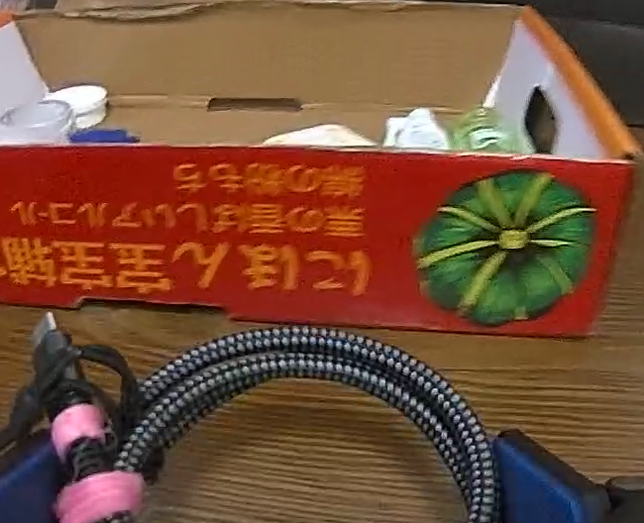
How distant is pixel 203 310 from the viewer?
0.893 ft

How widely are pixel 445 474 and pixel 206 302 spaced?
0.354 feet

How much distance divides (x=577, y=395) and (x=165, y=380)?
0.147 meters

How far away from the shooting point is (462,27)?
1.382 ft

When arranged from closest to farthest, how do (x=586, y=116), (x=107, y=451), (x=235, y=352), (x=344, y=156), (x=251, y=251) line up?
1. (x=107, y=451)
2. (x=235, y=352)
3. (x=344, y=156)
4. (x=251, y=251)
5. (x=586, y=116)

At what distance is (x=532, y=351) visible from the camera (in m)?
0.254

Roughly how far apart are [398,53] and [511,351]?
24.0cm

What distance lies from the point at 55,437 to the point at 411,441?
0.400 ft

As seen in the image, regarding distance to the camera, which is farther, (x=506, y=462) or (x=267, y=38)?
(x=267, y=38)

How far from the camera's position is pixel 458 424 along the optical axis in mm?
142

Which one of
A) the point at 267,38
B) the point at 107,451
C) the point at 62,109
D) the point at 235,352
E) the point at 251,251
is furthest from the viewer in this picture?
the point at 267,38

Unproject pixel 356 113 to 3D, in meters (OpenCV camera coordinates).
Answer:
(0.021, -0.091, 0.449)

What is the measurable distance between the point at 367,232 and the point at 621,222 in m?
0.085

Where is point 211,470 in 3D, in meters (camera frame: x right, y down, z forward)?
(-0.032, 0.061, 0.207)

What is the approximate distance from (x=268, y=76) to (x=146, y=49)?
0.082 metres

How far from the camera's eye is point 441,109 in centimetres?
45.0

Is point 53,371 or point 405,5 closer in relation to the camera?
point 53,371

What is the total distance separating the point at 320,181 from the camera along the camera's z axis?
231 millimetres

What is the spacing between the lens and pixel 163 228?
0.247 meters

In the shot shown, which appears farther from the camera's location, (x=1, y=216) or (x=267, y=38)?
(x=267, y=38)

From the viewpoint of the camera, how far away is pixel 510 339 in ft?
0.851

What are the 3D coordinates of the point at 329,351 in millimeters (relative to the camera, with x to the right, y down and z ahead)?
(2, 19, 152)

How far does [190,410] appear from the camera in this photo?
0.147 metres
